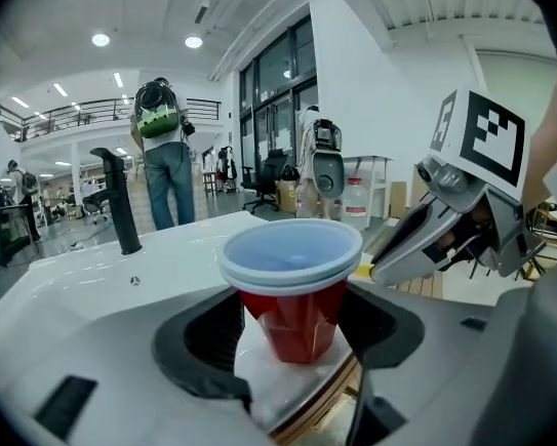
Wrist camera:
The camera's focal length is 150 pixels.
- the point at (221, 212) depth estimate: 2.6 m
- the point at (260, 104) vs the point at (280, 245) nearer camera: the point at (280, 245)
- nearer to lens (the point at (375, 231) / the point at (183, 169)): the point at (183, 169)
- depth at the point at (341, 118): 2.0 m
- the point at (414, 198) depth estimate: 1.5 m
